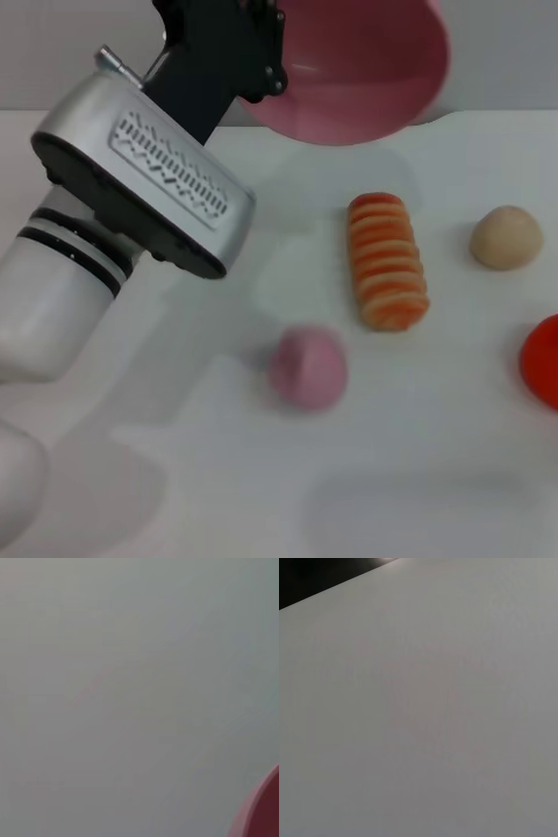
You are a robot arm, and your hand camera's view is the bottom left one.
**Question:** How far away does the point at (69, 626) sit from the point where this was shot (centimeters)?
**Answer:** Maybe 43.5 cm.

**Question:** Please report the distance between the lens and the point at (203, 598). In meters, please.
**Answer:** Estimated at 0.466 m.

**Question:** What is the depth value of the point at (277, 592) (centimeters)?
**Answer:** 47.9 cm from the camera.

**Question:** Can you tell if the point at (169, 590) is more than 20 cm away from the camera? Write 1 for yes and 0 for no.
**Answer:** 1

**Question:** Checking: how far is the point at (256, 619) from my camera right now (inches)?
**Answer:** About 18.2 in from the camera.

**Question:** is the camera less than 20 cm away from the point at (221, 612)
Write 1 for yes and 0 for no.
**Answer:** 0

